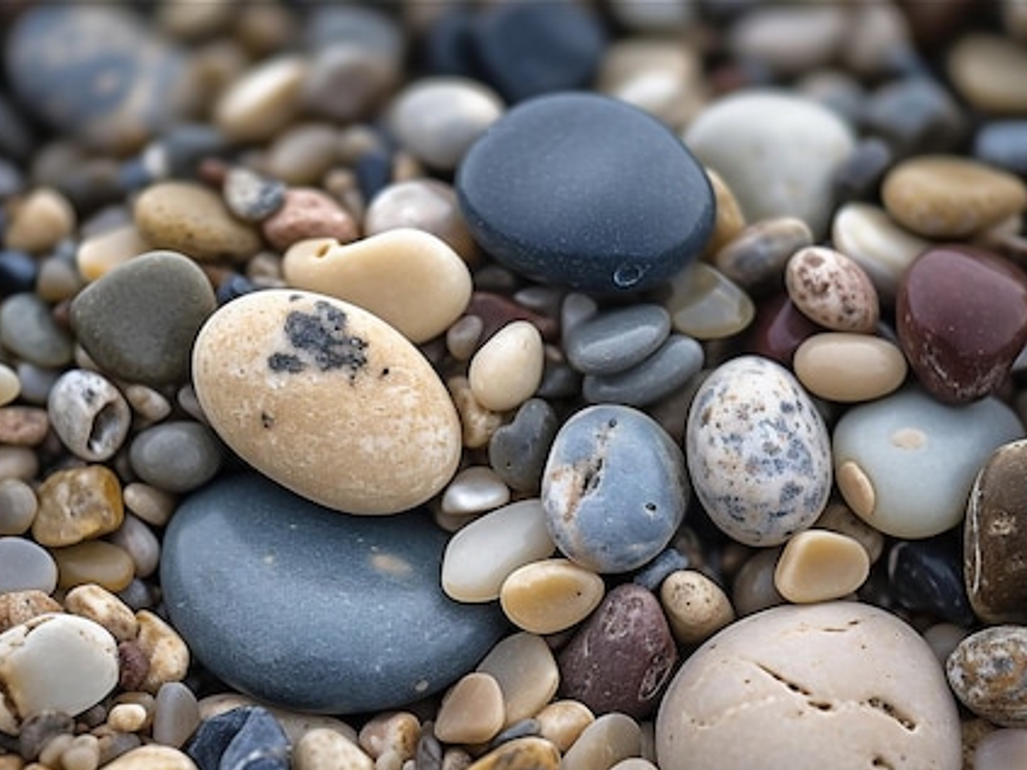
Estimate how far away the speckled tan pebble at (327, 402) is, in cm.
43.5
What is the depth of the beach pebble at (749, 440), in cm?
43.5
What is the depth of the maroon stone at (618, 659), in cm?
43.6
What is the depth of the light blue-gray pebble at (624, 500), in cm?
43.4
